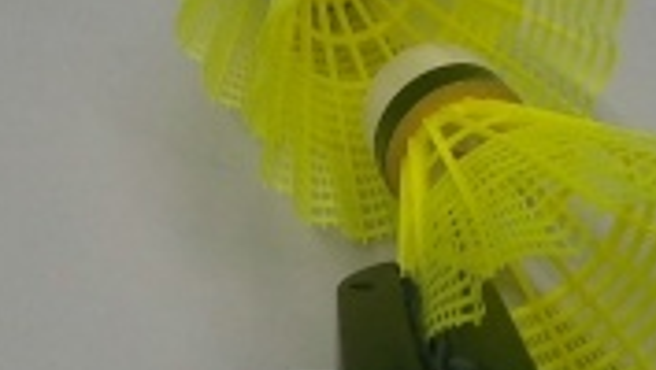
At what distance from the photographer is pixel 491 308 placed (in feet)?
0.305

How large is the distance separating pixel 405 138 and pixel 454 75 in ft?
0.037

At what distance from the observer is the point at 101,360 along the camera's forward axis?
0.459 ft

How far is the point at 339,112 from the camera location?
0.158 m

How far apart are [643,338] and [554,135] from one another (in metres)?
0.040

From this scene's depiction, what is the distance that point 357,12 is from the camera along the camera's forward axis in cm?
16.9

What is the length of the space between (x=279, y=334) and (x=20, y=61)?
9.6 cm

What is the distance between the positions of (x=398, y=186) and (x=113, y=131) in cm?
8.2

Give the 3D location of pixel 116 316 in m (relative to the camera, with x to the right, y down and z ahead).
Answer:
(-0.038, 0.024, 0.145)

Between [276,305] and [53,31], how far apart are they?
9.5 cm

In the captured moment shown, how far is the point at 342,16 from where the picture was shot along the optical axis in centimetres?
16.8

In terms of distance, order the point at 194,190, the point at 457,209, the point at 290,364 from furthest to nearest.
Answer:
the point at 194,190, the point at 290,364, the point at 457,209

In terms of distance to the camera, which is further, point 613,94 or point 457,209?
point 613,94

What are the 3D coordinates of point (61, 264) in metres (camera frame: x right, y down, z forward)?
(-0.051, 0.015, 0.153)

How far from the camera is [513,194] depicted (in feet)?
0.336

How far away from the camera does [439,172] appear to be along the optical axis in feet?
0.348

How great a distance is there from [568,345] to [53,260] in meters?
0.096

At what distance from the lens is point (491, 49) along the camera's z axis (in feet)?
0.549

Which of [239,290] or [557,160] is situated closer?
[557,160]

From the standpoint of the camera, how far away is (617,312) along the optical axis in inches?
4.89

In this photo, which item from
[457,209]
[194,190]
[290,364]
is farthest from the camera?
[194,190]

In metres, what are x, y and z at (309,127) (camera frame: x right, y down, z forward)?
(-0.003, -0.011, 0.157)
